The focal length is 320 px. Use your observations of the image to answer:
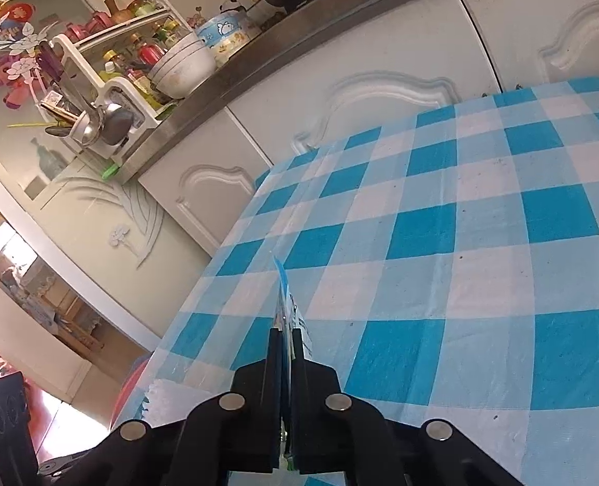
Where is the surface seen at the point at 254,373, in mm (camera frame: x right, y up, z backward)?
(-14, -41, -93)

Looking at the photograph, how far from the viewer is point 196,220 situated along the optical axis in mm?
807

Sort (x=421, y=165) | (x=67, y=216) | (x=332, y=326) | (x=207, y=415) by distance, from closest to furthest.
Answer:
(x=207, y=415) < (x=332, y=326) < (x=421, y=165) < (x=67, y=216)

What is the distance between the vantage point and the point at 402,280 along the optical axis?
220mm

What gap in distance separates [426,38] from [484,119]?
12.9cm

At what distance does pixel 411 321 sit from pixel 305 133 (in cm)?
39.4

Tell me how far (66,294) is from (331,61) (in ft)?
8.641

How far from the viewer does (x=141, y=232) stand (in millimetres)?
846

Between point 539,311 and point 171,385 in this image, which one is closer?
point 539,311

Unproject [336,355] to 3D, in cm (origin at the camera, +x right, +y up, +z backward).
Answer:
(2.5, -7.6, -20.6)

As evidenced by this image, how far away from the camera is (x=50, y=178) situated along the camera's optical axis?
25.83 inches

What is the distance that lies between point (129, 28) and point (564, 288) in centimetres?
97.4

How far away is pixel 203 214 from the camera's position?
77.5 cm

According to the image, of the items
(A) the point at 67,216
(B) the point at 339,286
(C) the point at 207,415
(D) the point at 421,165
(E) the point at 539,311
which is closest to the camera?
(C) the point at 207,415

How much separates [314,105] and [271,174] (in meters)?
0.148

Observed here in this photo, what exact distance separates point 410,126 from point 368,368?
0.326 m

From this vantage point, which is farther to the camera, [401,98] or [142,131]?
[142,131]

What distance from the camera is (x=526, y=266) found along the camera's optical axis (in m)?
0.165

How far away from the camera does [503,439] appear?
0.353 ft

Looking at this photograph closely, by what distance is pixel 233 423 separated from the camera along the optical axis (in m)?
0.071

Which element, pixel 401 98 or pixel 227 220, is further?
pixel 227 220

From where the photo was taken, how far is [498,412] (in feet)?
0.391

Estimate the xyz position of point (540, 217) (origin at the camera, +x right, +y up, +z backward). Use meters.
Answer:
(0.172, 0.020, -0.181)
